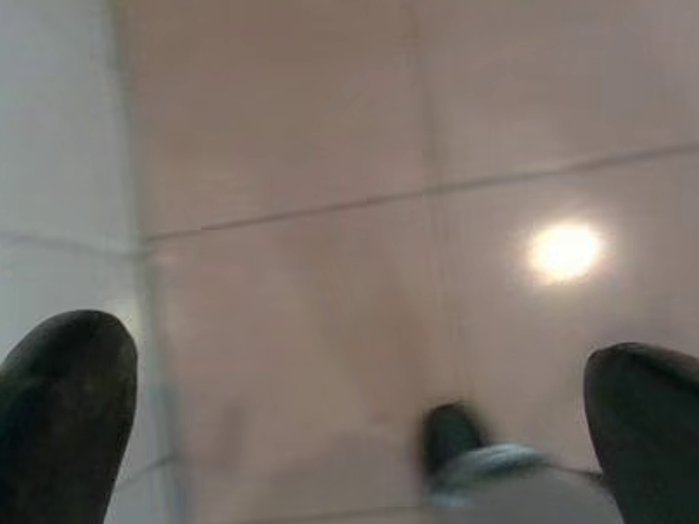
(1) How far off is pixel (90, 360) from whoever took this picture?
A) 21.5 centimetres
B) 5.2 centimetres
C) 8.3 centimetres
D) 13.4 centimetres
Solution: C
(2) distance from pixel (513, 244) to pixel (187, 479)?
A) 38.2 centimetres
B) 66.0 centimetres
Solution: A
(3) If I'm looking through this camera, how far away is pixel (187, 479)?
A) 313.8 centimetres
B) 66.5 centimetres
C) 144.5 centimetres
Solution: B
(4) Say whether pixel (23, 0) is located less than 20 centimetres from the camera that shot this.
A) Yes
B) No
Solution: B
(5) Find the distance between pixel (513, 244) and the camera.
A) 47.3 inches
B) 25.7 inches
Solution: B
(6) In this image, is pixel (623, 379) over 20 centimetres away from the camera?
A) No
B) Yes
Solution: A
